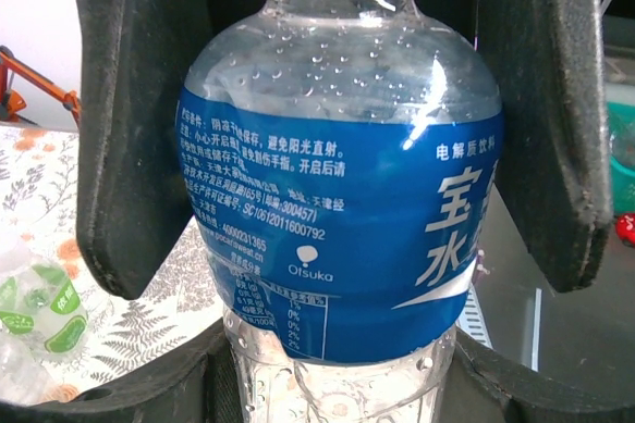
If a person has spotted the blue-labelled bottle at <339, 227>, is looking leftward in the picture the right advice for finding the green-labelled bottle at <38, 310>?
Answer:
Yes.
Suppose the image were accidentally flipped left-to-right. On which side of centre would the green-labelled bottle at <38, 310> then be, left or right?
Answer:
Right.
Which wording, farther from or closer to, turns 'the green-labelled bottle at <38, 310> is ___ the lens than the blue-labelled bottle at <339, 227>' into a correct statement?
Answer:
Farther from.
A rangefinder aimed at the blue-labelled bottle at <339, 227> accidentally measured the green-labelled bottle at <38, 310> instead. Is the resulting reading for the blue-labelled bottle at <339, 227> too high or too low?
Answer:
Too high.
